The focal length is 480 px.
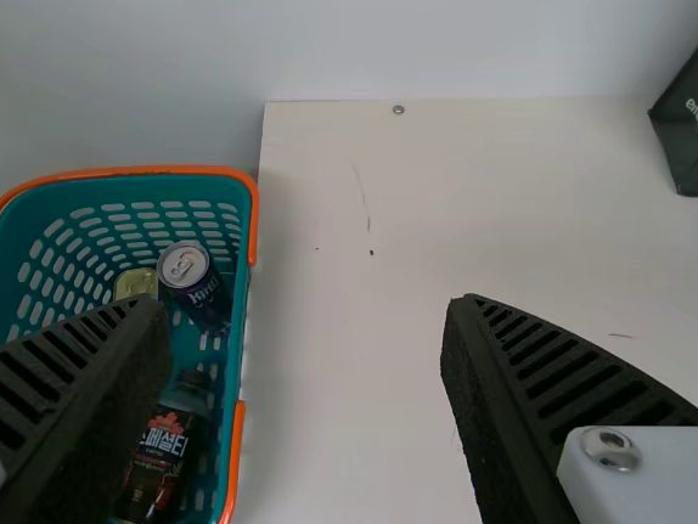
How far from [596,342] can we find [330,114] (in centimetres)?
39.5

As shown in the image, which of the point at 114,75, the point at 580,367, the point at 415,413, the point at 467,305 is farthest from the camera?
the point at 114,75

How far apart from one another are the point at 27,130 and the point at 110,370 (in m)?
0.682

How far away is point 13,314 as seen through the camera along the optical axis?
463 millimetres

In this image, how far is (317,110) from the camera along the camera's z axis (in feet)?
1.970

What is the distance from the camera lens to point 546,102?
1.983ft

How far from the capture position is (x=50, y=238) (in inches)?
20.42

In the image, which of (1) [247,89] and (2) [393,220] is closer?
(2) [393,220]

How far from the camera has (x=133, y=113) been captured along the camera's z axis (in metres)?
0.609

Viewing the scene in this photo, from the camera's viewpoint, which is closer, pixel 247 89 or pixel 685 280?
pixel 685 280

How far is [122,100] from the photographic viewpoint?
0.590 metres

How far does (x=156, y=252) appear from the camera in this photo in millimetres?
614

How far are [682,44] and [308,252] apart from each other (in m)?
0.495

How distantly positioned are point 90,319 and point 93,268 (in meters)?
0.550

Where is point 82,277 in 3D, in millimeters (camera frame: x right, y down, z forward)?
(-325, 19, 568)

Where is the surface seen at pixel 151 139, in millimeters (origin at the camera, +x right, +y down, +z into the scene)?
(-274, -170, 651)

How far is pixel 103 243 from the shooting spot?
1.906 feet
